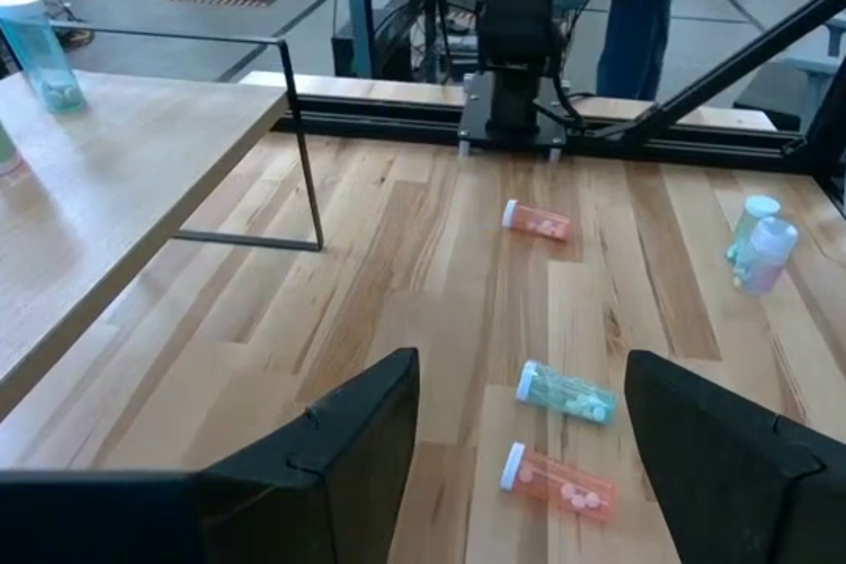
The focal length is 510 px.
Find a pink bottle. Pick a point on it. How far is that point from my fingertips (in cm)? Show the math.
Where the fingertips would meet: pixel (533, 375), depth ≈ 11.0 cm
Pink bottle: pixel (536, 477), depth ≈ 30.2 cm
Forward = object depth − fingertip depth = 30.2 − 11.0 = 19.2 cm
Right of the fingertips ≈ 2.0 cm
Down from the fingertips ≈ 9.5 cm
Total distance = √(forward² + right² + down²) = √(19.2² + 2.0² + 9.5²) = 21.5 cm
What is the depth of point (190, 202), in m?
0.258
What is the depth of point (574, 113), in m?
0.586
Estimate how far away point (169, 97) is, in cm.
33.1
